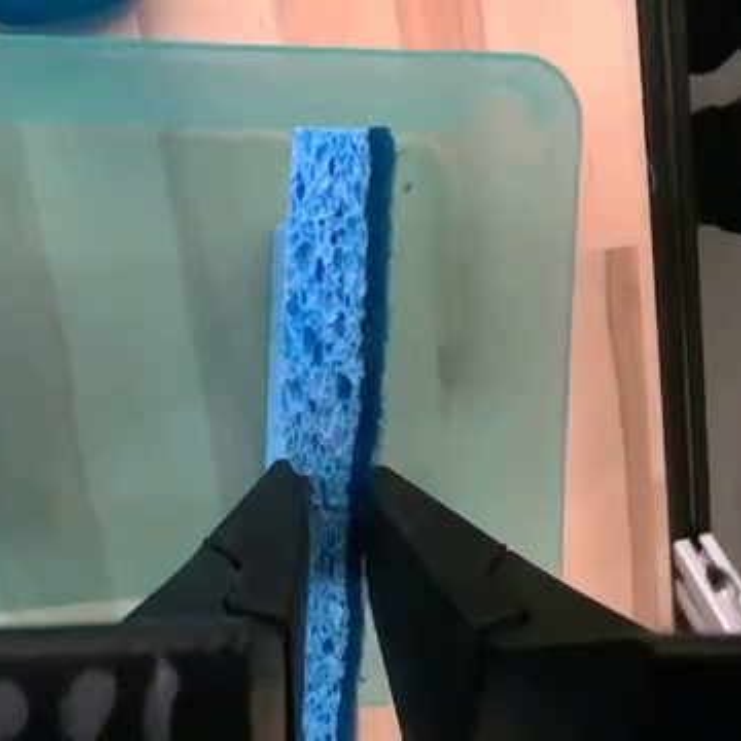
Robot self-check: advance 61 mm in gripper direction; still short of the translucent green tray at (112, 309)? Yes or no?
yes
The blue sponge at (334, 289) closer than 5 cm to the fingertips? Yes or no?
yes
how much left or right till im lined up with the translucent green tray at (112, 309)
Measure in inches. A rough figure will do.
left by 3 in
